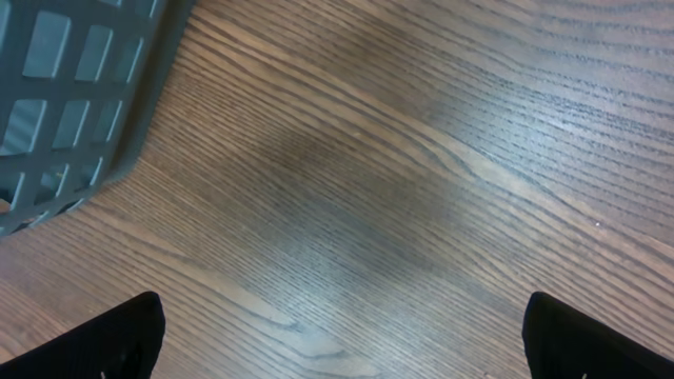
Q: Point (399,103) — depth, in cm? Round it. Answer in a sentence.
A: Point (399,103) lies at roughly 21 cm from the camera.
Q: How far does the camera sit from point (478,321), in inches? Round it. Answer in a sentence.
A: Point (478,321) has a depth from the camera of 9 in.
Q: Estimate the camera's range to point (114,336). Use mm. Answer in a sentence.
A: The camera sees point (114,336) at a depth of 75 mm.
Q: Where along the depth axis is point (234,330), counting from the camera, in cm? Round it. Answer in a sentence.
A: The range from the camera to point (234,330) is 26 cm.
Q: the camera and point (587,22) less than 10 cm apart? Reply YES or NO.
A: NO
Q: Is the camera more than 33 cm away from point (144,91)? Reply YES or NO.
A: NO
